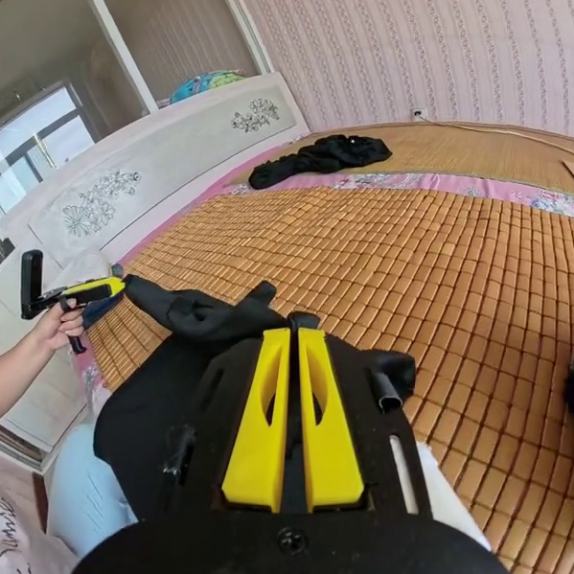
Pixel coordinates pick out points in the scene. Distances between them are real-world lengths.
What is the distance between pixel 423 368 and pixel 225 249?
2.274ft

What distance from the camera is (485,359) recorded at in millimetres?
320

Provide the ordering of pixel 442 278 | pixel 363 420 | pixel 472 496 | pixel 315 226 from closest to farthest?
pixel 363 420 → pixel 472 496 → pixel 442 278 → pixel 315 226

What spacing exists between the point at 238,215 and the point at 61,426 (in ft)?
5.632

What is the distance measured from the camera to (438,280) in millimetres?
464

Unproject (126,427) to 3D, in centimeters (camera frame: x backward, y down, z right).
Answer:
(-42.4, 26.2, -31.7)

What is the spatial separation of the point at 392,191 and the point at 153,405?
866 millimetres

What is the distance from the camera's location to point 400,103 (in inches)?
57.87

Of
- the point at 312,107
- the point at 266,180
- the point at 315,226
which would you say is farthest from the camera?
the point at 312,107

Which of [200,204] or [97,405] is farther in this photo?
[200,204]

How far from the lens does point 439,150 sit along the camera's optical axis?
3.278ft

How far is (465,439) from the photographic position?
9.91 inches

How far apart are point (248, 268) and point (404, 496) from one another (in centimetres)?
69.8

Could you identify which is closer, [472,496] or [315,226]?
[472,496]

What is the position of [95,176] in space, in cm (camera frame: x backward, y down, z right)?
(-116.7, -61.2, -99.0)

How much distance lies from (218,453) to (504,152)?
1.360 m

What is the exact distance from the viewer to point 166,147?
138.6 centimetres

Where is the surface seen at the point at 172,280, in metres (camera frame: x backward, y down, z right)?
(-0.858, -0.030, -0.381)

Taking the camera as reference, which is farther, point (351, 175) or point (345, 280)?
point (351, 175)

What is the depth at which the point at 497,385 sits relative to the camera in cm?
28.5

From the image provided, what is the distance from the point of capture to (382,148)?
43.04 inches

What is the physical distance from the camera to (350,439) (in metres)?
0.064

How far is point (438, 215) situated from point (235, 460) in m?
0.733
